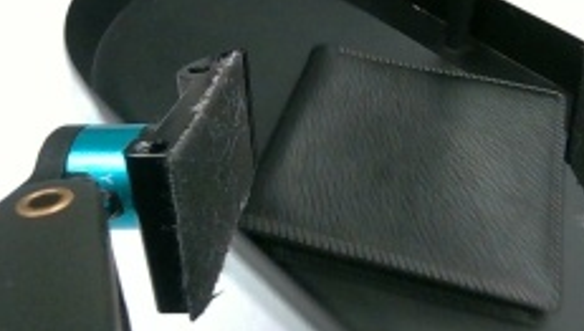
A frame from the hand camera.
Query: Which is closer to where the photo was taken from, the spot at [66, 120] or the oval tray seen at [147, 6]?
Result: spot at [66, 120]
Query: From the camera's point of view, which is nearer: the spot at [140, 21] or the spot at [206, 319]?
Result: spot at [206, 319]
Query: Tell me the distance between the camera and the black wallet seen at [420, 170]. Report lengths in centimetres. Roughly is fine.
Result: 20
Query: Could you estimate how far the spot at [314, 112] is from the camera? Report lengths in centimetres. Roughly is fine.
Result: 22
